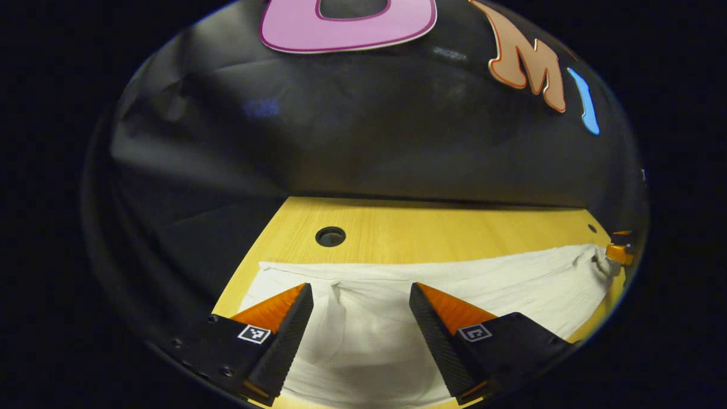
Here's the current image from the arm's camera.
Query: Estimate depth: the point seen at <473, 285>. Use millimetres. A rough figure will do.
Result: 218 mm
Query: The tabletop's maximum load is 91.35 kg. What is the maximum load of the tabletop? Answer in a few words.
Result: 91.35 kg
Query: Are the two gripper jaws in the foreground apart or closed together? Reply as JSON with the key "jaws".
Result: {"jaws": "apart"}
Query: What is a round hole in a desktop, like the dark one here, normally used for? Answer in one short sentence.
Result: It is normally used for passing cables through the desktop.
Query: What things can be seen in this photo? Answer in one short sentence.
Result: A white cloth item on a light wooden table, a black backdrop with colourful letters, two black-and-orange gripper jaws, and an orange object at the right edge.
